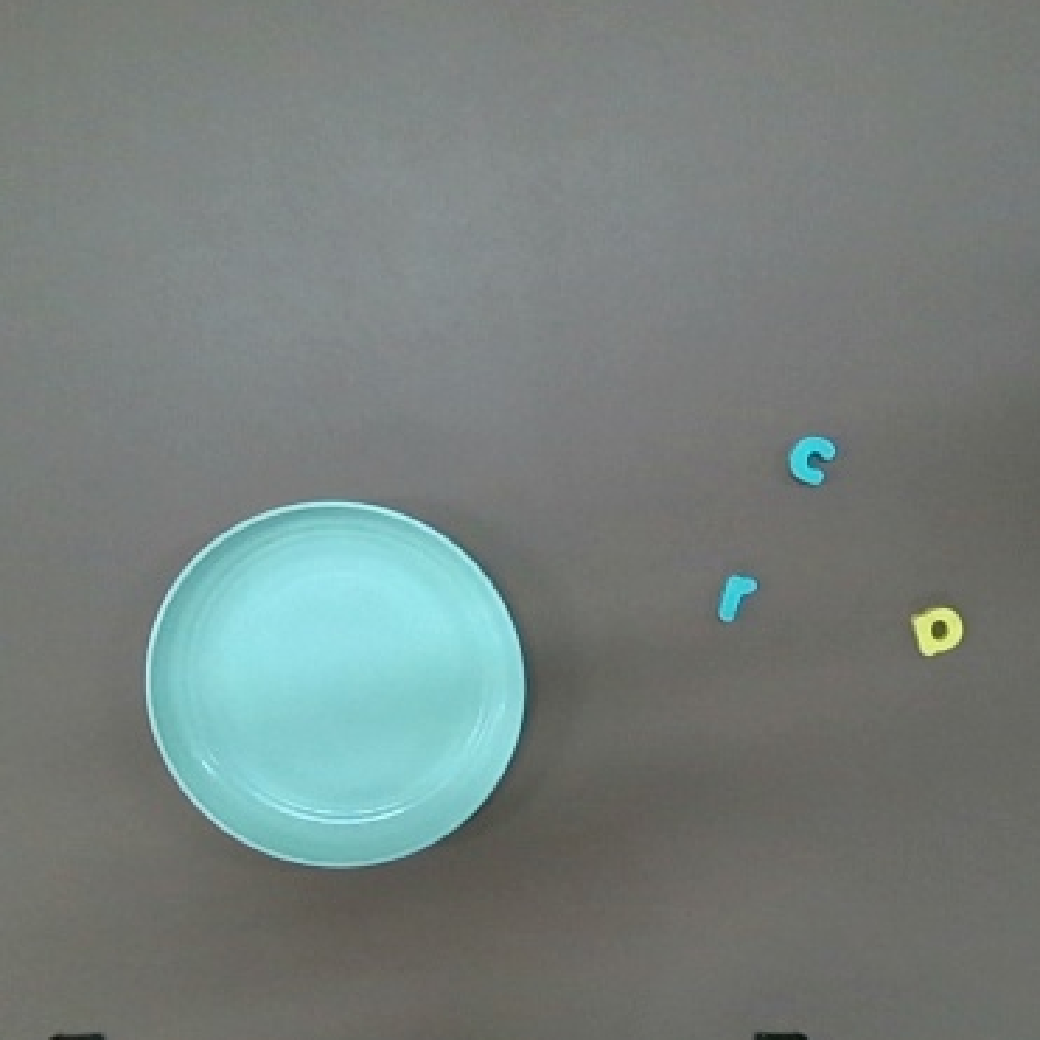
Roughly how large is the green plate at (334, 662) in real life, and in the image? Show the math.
True size ≈ 19.7 cm
Edges: (147, 685), (522, 685)
Apparent size = 522 - 147 = 375 px
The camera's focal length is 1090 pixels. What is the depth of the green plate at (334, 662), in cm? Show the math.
Depth = focal length × true size / apparent size = 1090 × 19.7 / 375 = 57.3 cm
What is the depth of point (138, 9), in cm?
52.3
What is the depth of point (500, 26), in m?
0.530
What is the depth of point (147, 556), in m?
0.576
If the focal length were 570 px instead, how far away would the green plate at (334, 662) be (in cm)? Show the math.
Depth = focal length × true size / apparent size = 570 × 19.7 / 375 = 29.9 cm
